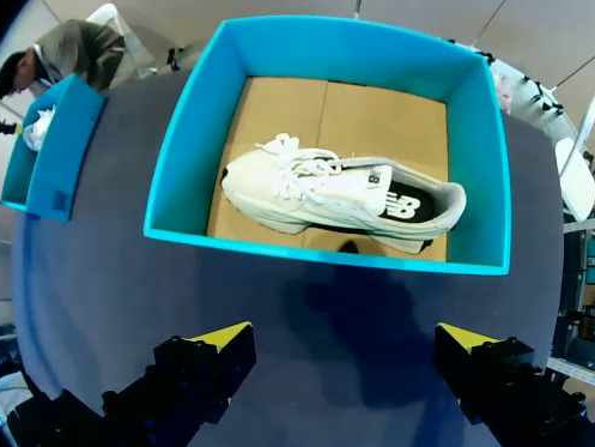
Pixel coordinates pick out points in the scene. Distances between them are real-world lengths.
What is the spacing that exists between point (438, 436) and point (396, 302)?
0.952ft

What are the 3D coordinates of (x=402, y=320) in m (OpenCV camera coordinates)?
(0.146, 0.139, 0.317)

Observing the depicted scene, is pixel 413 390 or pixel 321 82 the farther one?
pixel 321 82

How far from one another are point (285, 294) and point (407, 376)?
0.23m

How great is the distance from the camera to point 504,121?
0.34m

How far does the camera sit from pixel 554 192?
0.31 m

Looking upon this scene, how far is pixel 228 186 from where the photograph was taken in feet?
1.00

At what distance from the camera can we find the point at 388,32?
0.25 metres

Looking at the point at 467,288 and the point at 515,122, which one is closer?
the point at 467,288

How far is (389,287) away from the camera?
326 mm

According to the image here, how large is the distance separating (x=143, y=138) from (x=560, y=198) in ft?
2.83

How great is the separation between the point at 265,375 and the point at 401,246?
0.904 feet

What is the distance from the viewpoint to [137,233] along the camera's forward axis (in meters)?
0.38

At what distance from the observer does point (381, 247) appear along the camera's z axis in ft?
1.10

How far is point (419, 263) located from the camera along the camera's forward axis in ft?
0.64

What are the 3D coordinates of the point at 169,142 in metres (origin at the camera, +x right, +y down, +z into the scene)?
(-0.140, -0.086, 0.236)

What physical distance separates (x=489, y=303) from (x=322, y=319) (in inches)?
10.72

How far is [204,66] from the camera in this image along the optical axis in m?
0.25

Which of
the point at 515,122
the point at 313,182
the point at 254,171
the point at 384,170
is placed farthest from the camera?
the point at 515,122

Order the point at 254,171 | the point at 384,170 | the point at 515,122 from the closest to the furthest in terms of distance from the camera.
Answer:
the point at 384,170 → the point at 254,171 → the point at 515,122

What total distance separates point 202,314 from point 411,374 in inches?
12.92

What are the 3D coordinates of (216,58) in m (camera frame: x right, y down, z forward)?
(-0.119, -0.218, 0.272)

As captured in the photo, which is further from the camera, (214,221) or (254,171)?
(214,221)
